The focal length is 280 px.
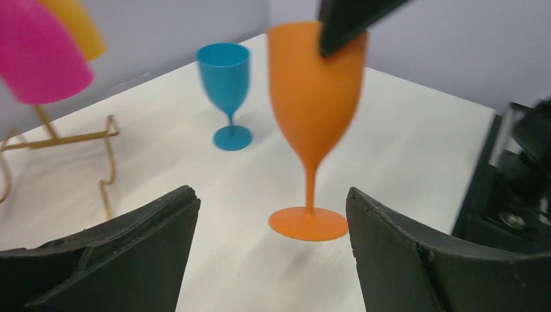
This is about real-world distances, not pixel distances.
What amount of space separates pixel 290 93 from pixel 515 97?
68.9 cm

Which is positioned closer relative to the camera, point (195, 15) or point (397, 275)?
point (397, 275)

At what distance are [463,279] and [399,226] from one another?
1.49 inches

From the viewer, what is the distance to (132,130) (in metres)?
0.55

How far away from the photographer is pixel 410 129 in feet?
1.90

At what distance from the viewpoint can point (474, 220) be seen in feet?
1.35

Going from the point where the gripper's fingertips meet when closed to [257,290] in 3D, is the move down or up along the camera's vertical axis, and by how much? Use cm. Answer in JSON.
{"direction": "down", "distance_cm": 14.0}

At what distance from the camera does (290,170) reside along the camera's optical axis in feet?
1.58

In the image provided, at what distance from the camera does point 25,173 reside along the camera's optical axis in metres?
0.46

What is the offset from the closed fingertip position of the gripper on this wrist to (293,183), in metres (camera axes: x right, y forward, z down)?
(0.028, 0.311, 0.023)

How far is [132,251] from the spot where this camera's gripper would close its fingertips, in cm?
7.6

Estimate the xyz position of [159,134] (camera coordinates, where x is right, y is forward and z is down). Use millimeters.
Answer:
(-230, 539, -48)

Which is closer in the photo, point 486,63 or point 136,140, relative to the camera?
point 136,140

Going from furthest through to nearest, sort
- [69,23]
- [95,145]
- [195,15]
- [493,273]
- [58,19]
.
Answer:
[195,15] → [95,145] → [69,23] → [58,19] → [493,273]

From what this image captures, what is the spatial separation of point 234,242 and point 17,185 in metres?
0.36

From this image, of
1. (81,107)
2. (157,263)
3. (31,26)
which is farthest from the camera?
(81,107)

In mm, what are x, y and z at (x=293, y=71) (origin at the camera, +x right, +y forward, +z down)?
(10, 205, -64)

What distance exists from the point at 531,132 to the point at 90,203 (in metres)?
0.64

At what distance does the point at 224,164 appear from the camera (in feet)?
1.60

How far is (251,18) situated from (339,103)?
2.681 feet

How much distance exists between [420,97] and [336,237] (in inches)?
22.53

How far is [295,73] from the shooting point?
0.673 ft

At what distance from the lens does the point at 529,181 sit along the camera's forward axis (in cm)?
41.4

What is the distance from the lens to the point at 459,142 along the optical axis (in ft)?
1.83

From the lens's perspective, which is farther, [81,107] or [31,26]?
[81,107]

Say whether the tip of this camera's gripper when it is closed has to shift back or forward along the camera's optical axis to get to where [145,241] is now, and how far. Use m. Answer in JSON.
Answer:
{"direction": "back", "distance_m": 0.056}

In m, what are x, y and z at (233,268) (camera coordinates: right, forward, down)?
(-0.057, 0.354, 0.138)
